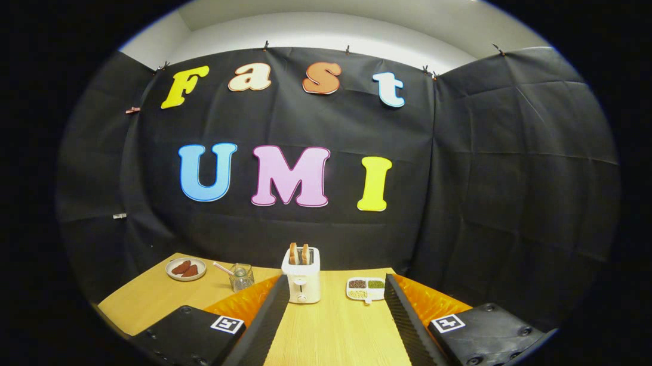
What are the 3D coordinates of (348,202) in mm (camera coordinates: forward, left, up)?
(929, -107, -109)

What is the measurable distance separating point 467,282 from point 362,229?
67.5 centimetres

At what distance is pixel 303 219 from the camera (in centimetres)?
89.6

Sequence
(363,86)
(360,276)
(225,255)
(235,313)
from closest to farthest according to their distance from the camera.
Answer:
(235,313) < (360,276) < (225,255) < (363,86)

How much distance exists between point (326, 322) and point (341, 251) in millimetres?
488

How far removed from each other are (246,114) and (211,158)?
0.992 feet

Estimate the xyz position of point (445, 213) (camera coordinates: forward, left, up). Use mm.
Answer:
(918, -650, -179)

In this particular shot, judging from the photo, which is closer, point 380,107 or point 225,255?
point 225,255

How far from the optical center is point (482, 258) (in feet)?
2.091

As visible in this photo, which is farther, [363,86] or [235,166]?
[363,86]

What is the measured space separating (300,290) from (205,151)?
2.752 feet

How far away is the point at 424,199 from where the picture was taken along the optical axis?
99.5 centimetres

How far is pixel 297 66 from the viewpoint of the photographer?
897mm

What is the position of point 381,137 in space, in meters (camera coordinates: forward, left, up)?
(0.958, -0.280, 0.274)

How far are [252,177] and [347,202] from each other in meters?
0.467

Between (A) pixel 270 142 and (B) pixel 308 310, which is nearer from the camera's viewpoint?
(B) pixel 308 310

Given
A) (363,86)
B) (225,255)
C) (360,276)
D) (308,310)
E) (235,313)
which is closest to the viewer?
(235,313)

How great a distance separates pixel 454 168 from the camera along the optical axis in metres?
0.889

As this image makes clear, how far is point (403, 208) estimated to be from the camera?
97.7 cm

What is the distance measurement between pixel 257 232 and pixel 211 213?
0.872 ft

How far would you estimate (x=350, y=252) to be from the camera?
93.2 centimetres

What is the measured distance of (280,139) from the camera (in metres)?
0.890

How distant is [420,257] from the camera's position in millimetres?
979
